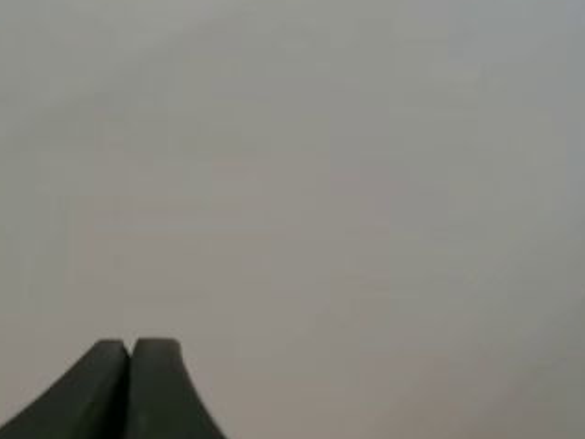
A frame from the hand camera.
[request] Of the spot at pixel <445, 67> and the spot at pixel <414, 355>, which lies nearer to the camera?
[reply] spot at pixel <445, 67>
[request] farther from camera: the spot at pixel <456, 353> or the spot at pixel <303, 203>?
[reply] spot at pixel <456, 353>
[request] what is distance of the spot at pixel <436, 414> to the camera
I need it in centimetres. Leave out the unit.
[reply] 49.9
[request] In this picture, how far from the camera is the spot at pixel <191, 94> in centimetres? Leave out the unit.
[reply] 34.9
